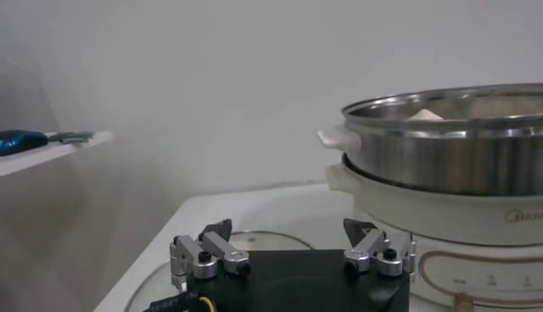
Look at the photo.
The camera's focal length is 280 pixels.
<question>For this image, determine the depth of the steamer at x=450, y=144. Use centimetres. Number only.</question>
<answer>25.3</answer>
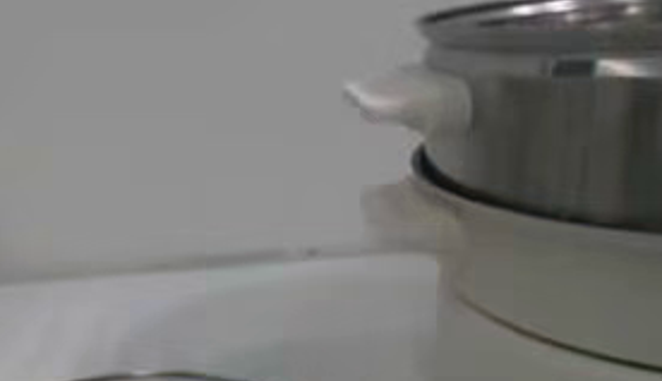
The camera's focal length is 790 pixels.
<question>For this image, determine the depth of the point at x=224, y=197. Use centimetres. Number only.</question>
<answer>72.1</answer>
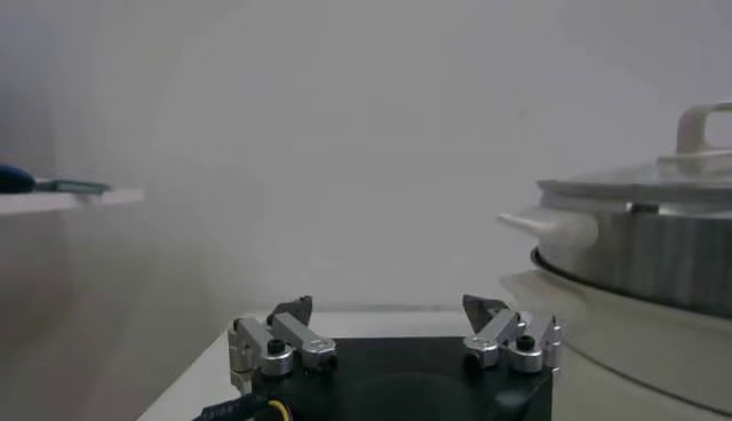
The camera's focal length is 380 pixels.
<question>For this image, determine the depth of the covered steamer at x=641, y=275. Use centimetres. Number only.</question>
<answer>23.4</answer>
